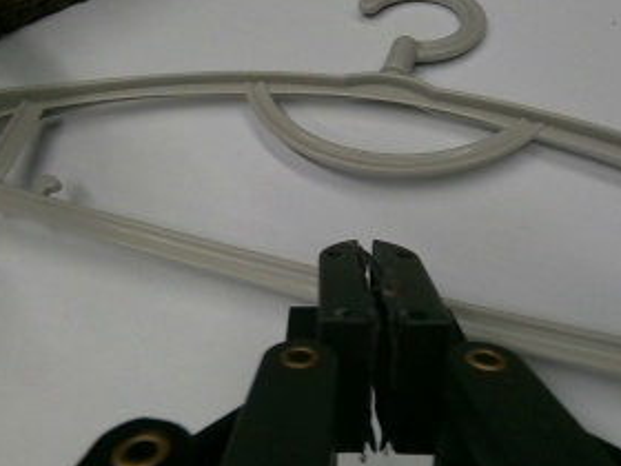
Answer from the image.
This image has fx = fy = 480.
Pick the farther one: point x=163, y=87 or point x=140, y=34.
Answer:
point x=140, y=34
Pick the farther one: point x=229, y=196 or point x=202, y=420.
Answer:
point x=229, y=196
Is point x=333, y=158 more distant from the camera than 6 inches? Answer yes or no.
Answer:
yes
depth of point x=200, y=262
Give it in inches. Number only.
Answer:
7.0
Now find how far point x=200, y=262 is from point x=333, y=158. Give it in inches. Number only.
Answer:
2.6
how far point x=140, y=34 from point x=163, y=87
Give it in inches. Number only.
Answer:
2.3
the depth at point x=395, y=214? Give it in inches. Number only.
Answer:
7.0
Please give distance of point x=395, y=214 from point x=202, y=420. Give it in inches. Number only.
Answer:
3.8
